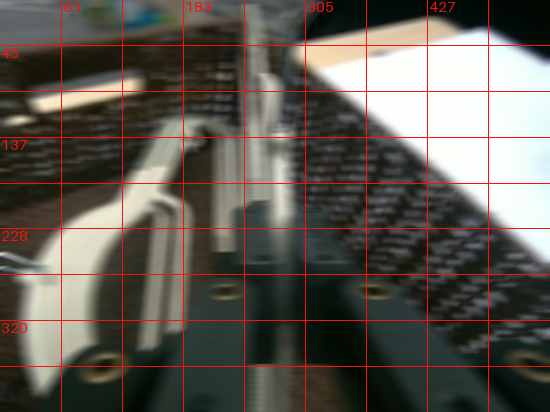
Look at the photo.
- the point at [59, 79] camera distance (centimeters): 24.7
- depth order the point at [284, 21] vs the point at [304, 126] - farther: point at [284, 21]
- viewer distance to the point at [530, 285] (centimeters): 19.1
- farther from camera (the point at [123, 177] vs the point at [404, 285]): point at [123, 177]
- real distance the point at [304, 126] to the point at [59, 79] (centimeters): 18.0
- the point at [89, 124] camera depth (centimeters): 28.5
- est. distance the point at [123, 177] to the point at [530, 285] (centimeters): 29.7
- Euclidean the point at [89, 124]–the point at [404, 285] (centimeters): 26.3
